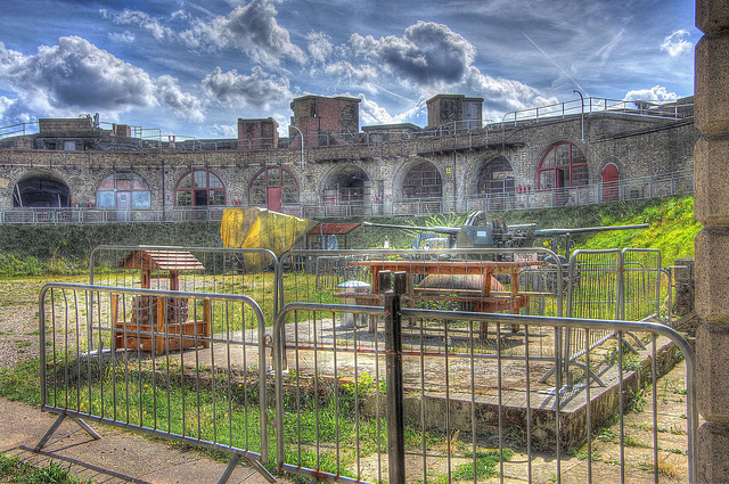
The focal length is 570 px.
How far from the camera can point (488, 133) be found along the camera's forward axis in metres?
29.4

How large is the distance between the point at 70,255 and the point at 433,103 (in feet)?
76.9

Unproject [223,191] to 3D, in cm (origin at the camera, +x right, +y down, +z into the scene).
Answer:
(-881, -314, 3553)

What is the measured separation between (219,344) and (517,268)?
158 inches

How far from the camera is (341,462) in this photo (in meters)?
3.95

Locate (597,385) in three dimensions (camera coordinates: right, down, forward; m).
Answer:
(2.07, 1.28, 5.04)

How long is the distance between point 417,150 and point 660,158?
12590mm

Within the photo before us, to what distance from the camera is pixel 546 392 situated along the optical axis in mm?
4793

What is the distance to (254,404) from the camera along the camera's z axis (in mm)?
5320

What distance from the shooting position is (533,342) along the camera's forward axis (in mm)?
7227

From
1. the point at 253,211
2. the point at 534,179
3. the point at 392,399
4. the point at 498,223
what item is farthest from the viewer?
the point at 534,179

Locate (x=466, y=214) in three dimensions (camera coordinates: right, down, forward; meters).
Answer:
(5.00, -1.34, 27.80)

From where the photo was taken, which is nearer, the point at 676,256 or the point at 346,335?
the point at 346,335

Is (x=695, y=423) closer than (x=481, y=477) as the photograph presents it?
Yes

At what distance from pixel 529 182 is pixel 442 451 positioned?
26.0 metres

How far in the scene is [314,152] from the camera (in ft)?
111

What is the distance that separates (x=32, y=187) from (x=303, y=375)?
40.1 meters

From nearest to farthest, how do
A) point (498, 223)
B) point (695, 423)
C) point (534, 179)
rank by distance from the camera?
1. point (695, 423)
2. point (498, 223)
3. point (534, 179)

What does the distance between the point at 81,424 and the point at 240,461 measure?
1411 millimetres

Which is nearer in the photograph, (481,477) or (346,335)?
(481,477)

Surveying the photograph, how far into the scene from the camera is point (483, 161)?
101 ft

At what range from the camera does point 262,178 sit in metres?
35.4

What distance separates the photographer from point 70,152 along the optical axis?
33.7 metres
